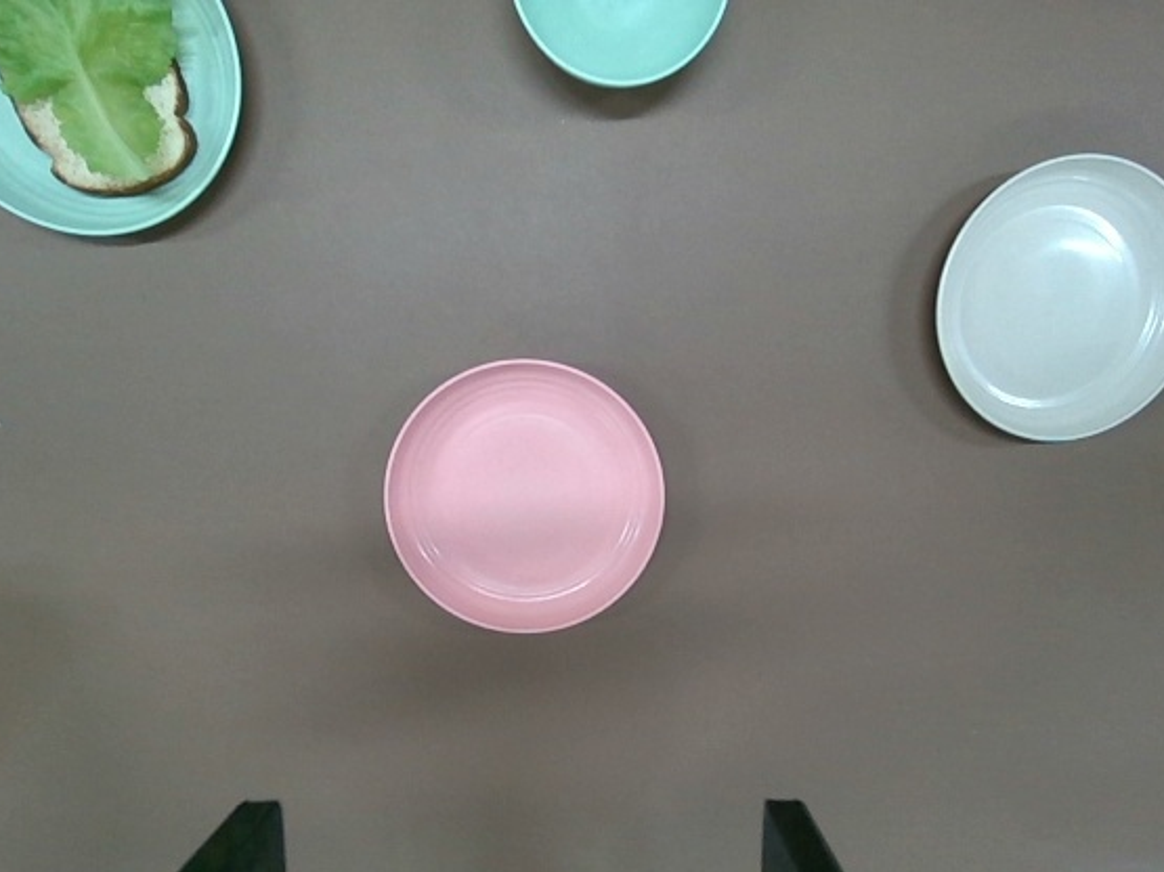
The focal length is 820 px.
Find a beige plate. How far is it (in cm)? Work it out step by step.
Pixel: (1072, 296)
Edge pixels: (1071, 156), (1071, 441)
Size in the image = 441 − 156 = 285 px
Real size ≈ 19.9 cm
Depth = focal length × real size ÷ size in the image = 820 × 19.9 ÷ 285 = 57.3 cm
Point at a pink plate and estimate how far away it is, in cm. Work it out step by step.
Pixel: (525, 495)
Edge pixels: (384, 495), (663, 495)
Size in the image = 663 − 384 = 279 px
Real size ≈ 19.8 cm
Depth = focal length × real size ÷ size in the image = 820 × 19.8 ÷ 279 = 58.2 cm
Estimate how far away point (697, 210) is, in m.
0.562
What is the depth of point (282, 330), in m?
0.563
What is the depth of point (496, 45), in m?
0.531
